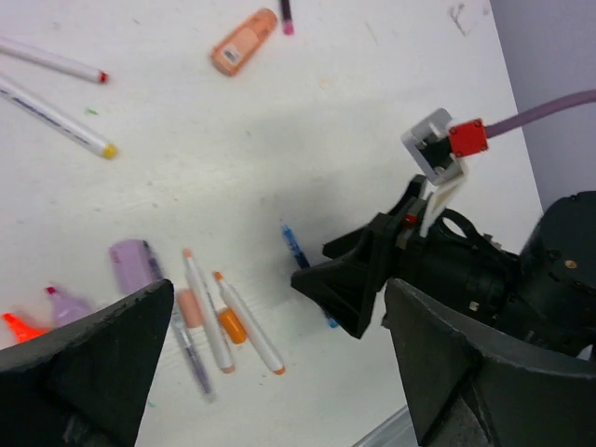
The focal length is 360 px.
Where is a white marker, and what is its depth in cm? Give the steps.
Location: (272, 358)
Edges: (214, 272), (281, 373)
Size in the image = √((281 − 214)² + (373 − 272)²) = 121 px
True size ≈ 11.2 cm
Distance from the camera = focal length × true size ÷ size in the image = 360 × 11.2 ÷ 121 = 33.3 cm
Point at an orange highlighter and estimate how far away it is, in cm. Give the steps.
Location: (237, 48)
Edges: (234, 30), (255, 49)
Size in the image = √((255 − 234)² + (49 − 30)²) = 28 px
True size ≈ 2.5 cm
Distance from the camera = focal length × true size ÷ size in the image = 360 × 2.5 ÷ 28 = 32.1 cm
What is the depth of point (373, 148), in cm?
41.6
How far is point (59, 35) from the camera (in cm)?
27.4
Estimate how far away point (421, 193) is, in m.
0.29
